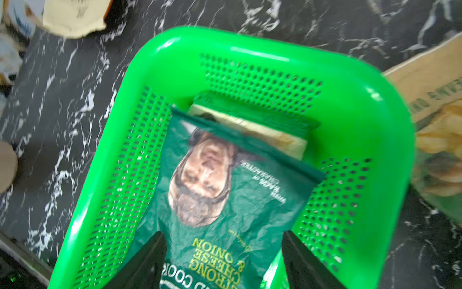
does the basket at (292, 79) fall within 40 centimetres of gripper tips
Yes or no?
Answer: Yes
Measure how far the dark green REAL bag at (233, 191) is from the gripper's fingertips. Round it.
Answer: 4 inches
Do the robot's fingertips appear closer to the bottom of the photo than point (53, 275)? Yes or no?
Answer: No
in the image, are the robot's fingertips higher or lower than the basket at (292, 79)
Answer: Lower
